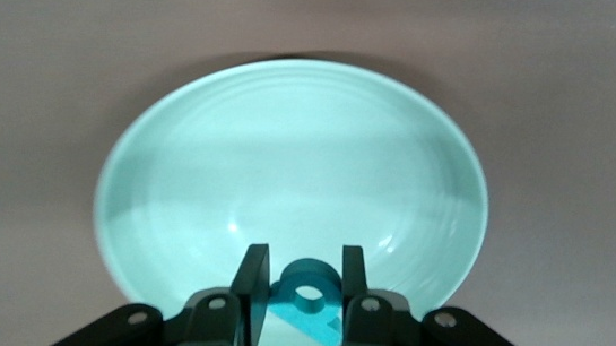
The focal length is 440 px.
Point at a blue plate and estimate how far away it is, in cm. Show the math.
Position in the image: (309, 158)
Edge pixels: (97, 188), (485, 188)
Span in pixels = 485 - 97 = 388 px
Physical span ≈ 18.7 cm
Depth = focal length × physical span / span in pixels = 440 × 18.7 / 388 = 21.2 cm
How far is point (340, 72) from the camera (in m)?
0.194
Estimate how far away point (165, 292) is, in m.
0.252
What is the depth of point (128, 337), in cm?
10.3
